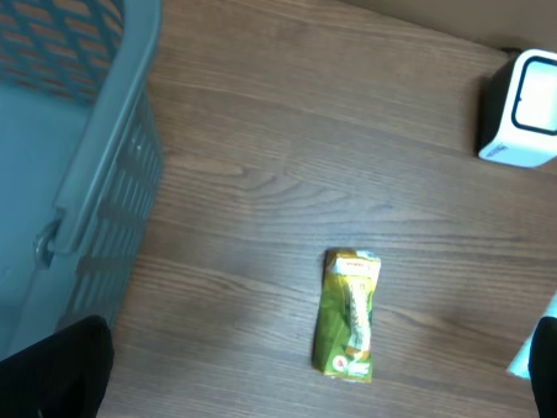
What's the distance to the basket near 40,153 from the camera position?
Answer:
42.8 cm
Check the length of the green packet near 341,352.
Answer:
13.1 cm
